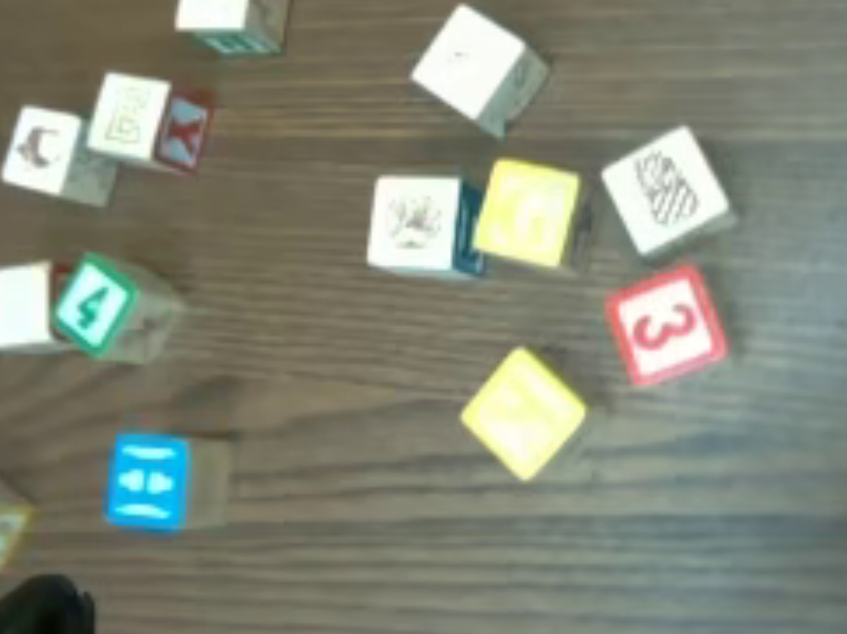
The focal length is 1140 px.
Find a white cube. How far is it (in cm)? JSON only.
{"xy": [481, 71], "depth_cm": 37.7}
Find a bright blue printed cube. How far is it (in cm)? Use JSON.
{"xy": [169, 471], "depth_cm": 38.9}
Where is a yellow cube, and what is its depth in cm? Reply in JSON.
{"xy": [526, 411], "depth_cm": 34.9}
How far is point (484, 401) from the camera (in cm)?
35.5
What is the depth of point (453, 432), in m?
0.389
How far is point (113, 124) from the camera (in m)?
0.425
